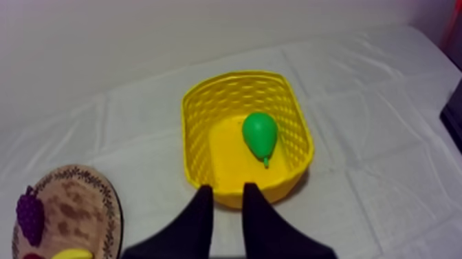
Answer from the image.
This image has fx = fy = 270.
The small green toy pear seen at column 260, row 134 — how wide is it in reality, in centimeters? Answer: 5.9 cm
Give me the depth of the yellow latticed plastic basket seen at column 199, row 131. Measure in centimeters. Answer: 46.3 cm
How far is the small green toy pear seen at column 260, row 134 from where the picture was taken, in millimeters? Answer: 436 mm
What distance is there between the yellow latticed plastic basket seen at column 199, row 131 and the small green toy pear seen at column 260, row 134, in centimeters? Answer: 10.6 cm
